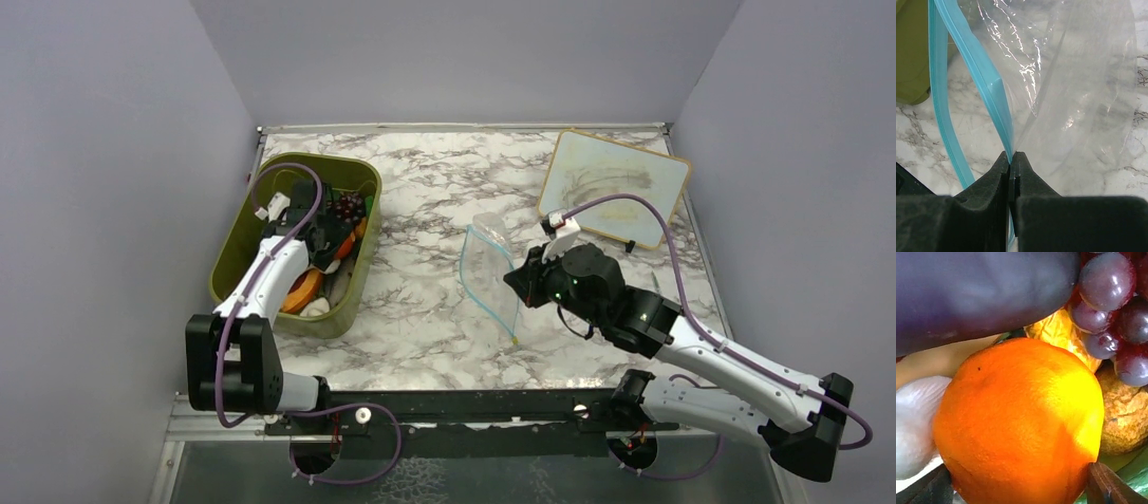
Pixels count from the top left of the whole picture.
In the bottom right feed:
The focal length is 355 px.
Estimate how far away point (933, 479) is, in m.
0.118
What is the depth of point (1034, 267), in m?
0.116
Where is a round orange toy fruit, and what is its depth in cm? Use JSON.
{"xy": [1018, 422], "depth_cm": 11.6}
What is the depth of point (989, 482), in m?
0.122
